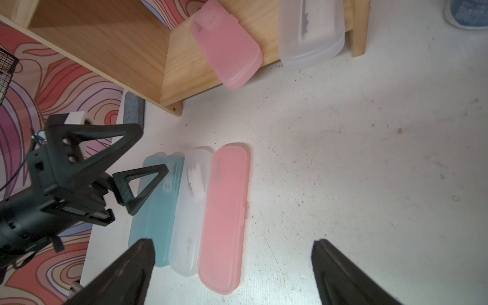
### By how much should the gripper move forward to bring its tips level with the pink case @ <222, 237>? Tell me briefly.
5.2 inches.

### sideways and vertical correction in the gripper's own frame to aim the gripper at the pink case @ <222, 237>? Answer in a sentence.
You'd move 0.9 inches to the left and 6.2 inches down.

